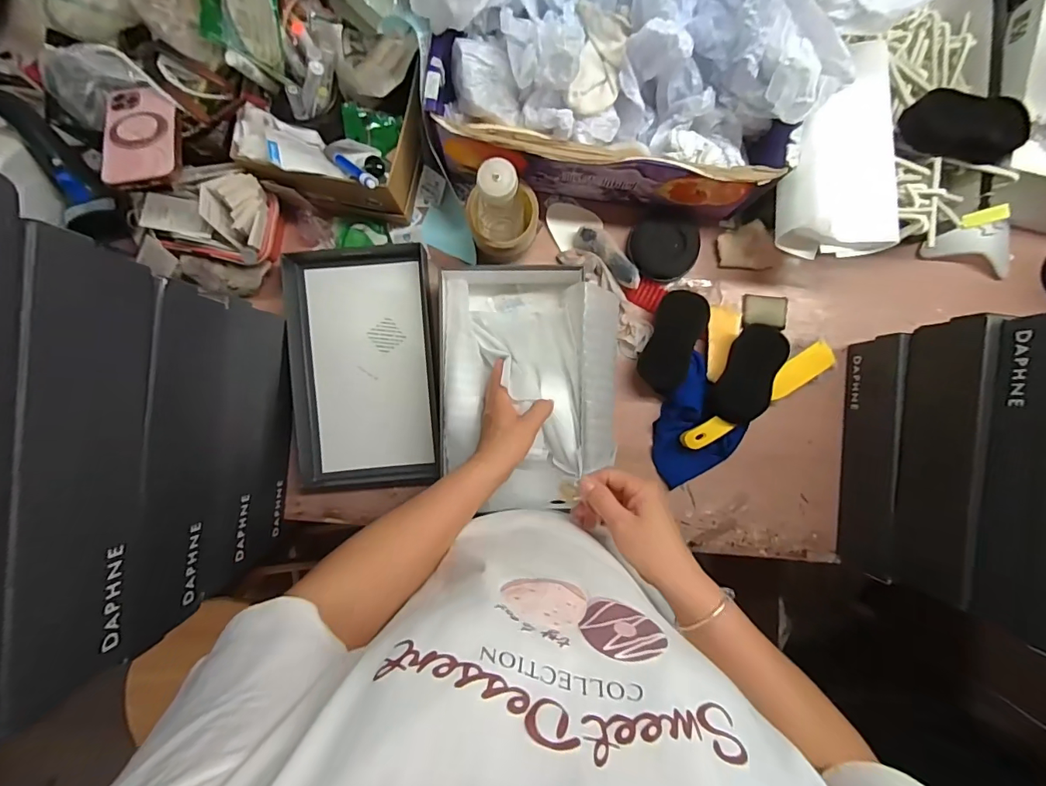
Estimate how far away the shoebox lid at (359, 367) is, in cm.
62.8
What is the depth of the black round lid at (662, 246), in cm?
62.6
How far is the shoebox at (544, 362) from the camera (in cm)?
59.2
